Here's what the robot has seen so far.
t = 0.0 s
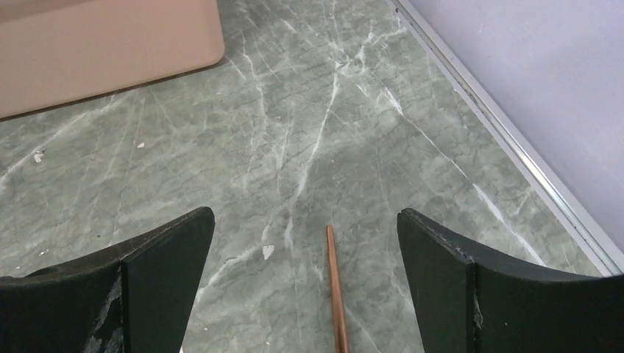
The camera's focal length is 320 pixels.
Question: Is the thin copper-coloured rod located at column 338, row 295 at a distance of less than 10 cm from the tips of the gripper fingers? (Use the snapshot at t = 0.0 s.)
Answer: Yes.

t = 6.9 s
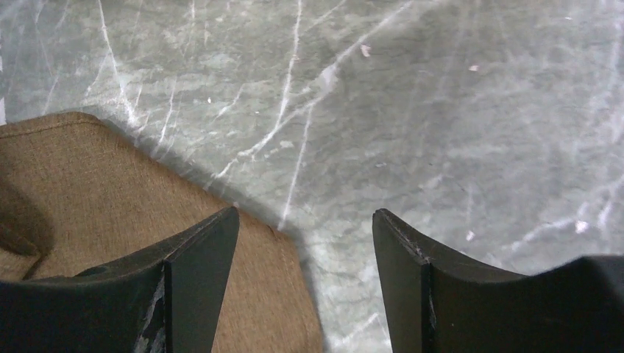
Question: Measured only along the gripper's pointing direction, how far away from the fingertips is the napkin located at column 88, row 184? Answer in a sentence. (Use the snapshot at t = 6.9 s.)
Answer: The gripper's remaining advance to be level with the napkin located at column 88, row 184 is 5.6 cm.

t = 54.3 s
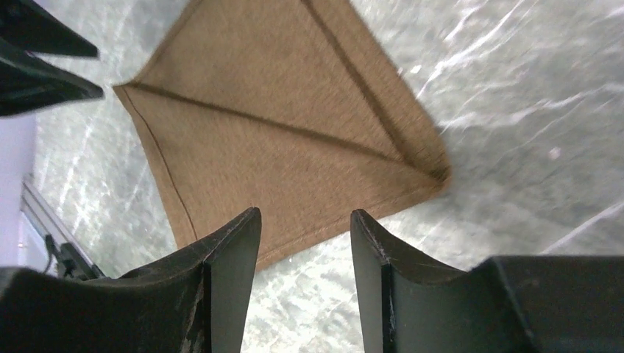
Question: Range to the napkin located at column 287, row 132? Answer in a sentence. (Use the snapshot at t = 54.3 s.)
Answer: The z-distance from the camera to the napkin located at column 287, row 132 is 23.9 cm.

